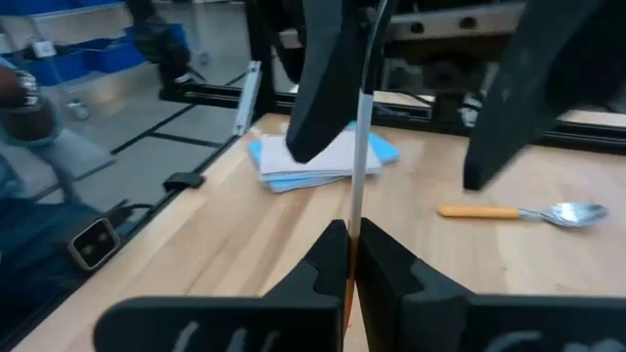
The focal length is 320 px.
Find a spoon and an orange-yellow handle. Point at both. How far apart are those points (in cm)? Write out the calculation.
Spoon: at (568, 214), depth: about 37.9 cm
Orange-yellow handle: at (448, 210), depth: about 39.9 cm
Gap in the image plane: about 13.9 cm
Depth gap = 39.9 - 37.9 = 2.0 cm
Straight-line distance = sqrt(gap in the image plane^2 + depth gap^2) = sqrt(13.9^2 + 2.0^2) = 14.0 cm
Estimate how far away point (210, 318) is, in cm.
3.4
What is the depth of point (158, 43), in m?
0.638
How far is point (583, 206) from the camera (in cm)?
38.3
